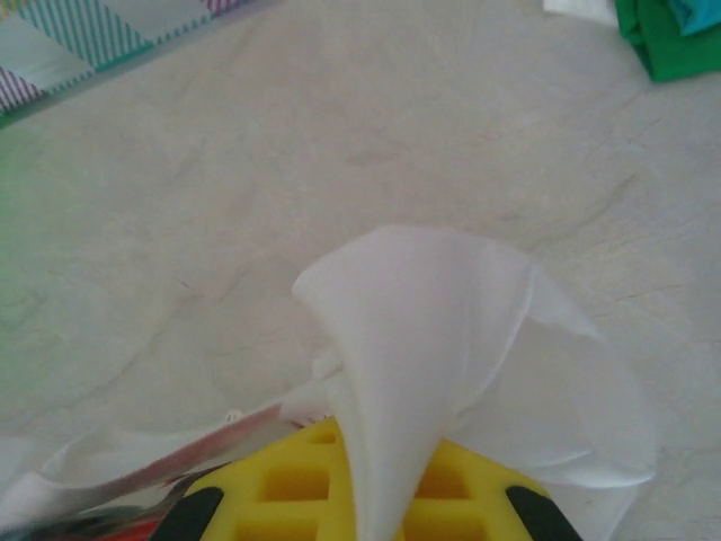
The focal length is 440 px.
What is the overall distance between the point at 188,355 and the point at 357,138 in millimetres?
227

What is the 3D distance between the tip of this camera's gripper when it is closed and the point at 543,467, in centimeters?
19.9

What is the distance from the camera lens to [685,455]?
0.759ft

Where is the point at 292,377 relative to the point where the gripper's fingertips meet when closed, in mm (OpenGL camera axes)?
(-48, -43, -237)

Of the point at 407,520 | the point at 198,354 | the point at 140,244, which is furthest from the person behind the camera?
the point at 140,244

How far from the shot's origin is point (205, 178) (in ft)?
1.325

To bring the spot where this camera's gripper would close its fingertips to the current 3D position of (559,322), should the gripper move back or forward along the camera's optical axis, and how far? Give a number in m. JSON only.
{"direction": "forward", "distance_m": 0.172}

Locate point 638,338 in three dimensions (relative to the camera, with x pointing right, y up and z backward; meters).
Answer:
(0.161, -0.038, -0.250)

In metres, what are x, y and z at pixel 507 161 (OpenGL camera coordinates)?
(0.103, 0.075, -0.299)

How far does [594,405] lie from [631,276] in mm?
78

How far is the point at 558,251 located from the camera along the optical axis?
276 mm

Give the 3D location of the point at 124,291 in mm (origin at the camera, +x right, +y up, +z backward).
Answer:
(-218, -18, -417)

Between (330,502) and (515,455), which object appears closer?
(330,502)

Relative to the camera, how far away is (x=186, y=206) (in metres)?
0.406

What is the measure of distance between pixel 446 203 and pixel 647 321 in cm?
14.1

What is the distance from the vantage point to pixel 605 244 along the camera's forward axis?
266 millimetres

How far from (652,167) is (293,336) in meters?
0.262

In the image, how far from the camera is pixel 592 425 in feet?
0.807

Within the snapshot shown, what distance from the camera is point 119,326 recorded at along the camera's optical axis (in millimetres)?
410

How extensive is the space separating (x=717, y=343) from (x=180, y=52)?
1.665 feet

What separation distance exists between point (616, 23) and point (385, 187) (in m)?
0.184

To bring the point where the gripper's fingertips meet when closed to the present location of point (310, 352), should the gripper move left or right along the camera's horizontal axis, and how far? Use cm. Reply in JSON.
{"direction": "left", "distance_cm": 3.5}

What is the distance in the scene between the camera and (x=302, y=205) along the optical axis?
1.170ft

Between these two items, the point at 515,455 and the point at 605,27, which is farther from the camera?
the point at 605,27

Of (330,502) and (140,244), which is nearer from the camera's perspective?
(330,502)

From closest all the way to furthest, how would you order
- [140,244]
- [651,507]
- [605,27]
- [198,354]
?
[651,507] < [605,27] < [198,354] < [140,244]

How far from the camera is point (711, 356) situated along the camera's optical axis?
0.773 ft
